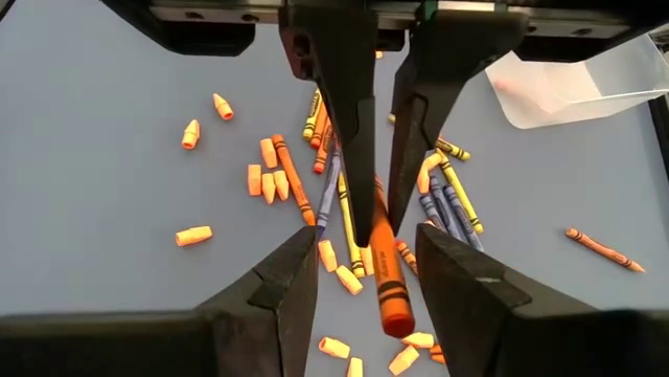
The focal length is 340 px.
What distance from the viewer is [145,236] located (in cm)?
25.4

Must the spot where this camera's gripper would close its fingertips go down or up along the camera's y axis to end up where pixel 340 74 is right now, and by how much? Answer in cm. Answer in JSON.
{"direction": "up", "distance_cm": 5.4}

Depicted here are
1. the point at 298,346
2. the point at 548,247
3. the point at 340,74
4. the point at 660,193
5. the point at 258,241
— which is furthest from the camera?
the point at 660,193

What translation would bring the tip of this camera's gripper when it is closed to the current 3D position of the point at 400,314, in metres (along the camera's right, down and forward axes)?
(0.007, 0.014, -0.023)

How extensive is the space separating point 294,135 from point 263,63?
8.2cm

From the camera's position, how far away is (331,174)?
0.306 m

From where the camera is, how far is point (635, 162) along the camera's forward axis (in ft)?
1.351

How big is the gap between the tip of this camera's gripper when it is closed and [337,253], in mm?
180

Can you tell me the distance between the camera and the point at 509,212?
1.122ft

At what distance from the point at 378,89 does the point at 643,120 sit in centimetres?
37.3

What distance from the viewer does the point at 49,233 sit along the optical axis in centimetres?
24.0

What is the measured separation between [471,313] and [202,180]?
9.85 inches

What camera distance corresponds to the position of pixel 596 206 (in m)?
0.373

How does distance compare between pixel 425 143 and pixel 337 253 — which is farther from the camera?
pixel 337 253

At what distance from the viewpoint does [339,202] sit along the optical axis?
0.301 metres

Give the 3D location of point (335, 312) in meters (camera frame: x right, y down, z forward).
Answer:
(0.001, 0.100, 0.269)

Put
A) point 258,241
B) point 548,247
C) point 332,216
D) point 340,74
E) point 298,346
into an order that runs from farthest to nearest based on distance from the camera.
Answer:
point 548,247
point 332,216
point 258,241
point 340,74
point 298,346

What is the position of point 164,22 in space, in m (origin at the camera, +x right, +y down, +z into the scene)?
(-0.063, -0.061, 0.125)

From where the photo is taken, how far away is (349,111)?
111mm

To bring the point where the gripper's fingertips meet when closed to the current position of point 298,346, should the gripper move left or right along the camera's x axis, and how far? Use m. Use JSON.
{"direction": "left", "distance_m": 0.019}

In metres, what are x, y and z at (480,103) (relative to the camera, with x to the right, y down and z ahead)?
(0.167, -0.094, 0.384)

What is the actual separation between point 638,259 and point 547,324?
432 mm

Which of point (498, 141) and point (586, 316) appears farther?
point (498, 141)

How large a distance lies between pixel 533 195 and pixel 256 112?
296mm

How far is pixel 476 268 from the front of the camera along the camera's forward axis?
75 millimetres

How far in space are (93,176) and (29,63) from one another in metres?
0.115

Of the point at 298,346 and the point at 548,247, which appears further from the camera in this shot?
the point at 548,247
